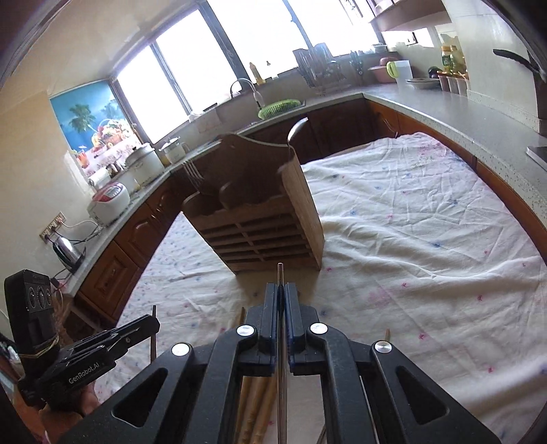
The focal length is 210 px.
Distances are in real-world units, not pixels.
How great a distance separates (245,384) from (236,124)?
1708 millimetres

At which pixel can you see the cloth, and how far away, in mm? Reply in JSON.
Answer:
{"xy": [427, 219], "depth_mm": 227}

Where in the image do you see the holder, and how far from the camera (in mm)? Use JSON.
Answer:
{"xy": [260, 219], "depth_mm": 216}

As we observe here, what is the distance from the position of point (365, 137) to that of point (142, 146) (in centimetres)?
149.9

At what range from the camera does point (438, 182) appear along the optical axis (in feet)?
0.856

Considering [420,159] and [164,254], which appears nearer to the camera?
[420,159]

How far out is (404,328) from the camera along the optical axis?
0.502ft

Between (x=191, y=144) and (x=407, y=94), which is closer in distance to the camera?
(x=407, y=94)

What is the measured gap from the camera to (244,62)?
1.285 metres

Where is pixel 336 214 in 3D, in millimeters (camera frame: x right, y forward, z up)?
(89, 311, 29)

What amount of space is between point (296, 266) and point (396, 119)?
27.63 inches

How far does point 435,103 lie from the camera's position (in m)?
0.405

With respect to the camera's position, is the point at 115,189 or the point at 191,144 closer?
the point at 115,189

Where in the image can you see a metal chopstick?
(280, 376)

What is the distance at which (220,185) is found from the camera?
267mm

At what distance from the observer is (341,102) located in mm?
928

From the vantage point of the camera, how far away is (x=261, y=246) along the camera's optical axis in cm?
24.6

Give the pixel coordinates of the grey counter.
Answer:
(455, 113)

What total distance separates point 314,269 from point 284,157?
0.453 ft

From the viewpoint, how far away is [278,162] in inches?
8.93

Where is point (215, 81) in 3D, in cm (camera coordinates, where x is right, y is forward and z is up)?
(-54.8, 143.1, 133.5)
